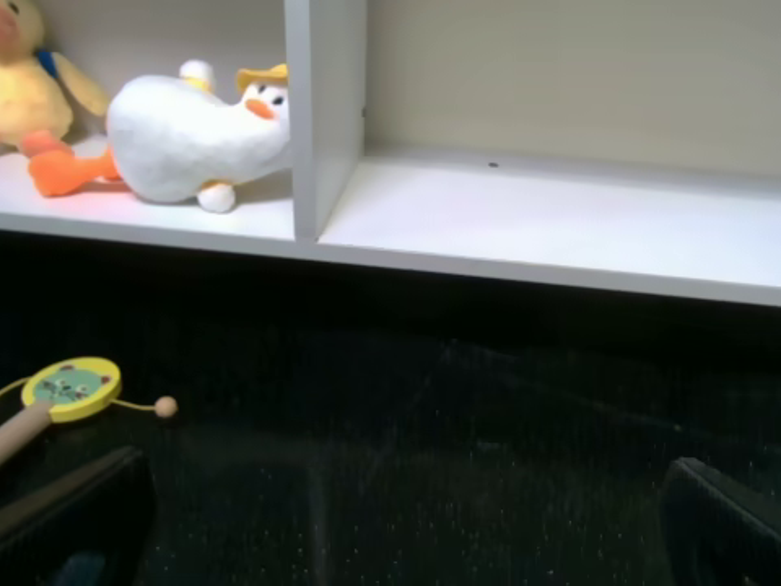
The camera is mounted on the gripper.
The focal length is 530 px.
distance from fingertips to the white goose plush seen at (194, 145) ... 28.4 centimeters
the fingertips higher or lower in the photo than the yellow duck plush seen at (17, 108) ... lower
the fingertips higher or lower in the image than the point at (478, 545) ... higher
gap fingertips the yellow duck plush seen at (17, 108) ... 43.1 centimeters
